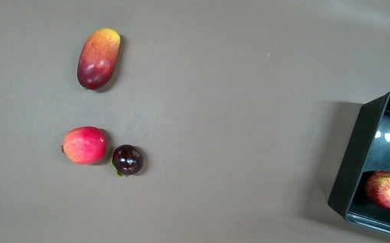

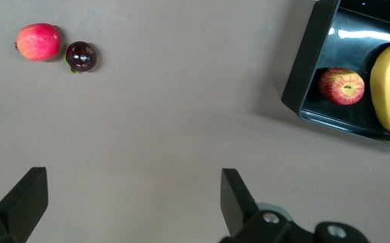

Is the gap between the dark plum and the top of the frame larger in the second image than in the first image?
No
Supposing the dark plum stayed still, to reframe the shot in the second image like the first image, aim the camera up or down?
Up
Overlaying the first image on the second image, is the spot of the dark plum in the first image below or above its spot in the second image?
Below
